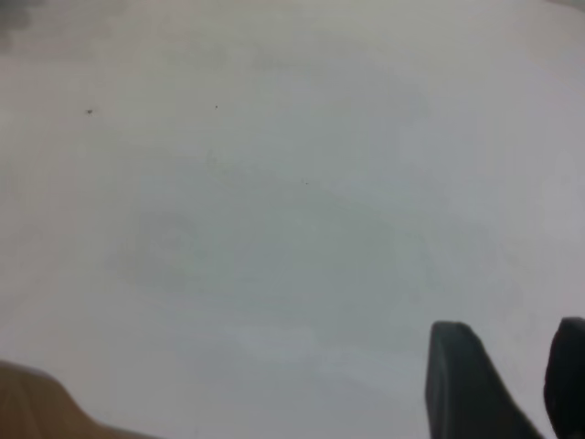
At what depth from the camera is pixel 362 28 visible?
653 mm

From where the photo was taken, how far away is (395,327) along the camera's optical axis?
0.463 m

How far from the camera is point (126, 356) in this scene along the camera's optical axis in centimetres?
43.2

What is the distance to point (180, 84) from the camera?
58.3 centimetres

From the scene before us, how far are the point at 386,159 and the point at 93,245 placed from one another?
28.7cm

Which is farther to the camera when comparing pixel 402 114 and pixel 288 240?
pixel 402 114

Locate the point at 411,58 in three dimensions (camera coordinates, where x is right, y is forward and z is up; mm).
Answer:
(141, 634, 187)

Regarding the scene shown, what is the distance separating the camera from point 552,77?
63.8cm

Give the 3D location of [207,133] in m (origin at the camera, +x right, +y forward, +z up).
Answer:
(-0.079, 0.553, 0.091)

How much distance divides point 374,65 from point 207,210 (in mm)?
264

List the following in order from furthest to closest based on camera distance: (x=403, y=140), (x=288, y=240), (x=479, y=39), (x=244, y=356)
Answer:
(x=479, y=39), (x=403, y=140), (x=288, y=240), (x=244, y=356)

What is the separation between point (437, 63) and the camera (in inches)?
24.96

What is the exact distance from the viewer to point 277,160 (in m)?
0.543

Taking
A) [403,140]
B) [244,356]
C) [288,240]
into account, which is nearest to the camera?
[244,356]

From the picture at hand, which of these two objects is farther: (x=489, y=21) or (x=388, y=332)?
(x=489, y=21)

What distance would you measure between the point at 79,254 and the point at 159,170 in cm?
10.7

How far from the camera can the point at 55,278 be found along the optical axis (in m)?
0.460

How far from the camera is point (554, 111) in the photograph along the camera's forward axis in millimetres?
610

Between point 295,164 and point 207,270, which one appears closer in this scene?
point 207,270

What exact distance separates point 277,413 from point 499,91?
1.399 ft

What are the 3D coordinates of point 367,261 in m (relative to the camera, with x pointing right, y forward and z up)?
(0.071, 0.494, -0.033)

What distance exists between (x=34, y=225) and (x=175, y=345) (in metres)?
0.167

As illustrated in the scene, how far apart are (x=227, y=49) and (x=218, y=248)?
0.817ft
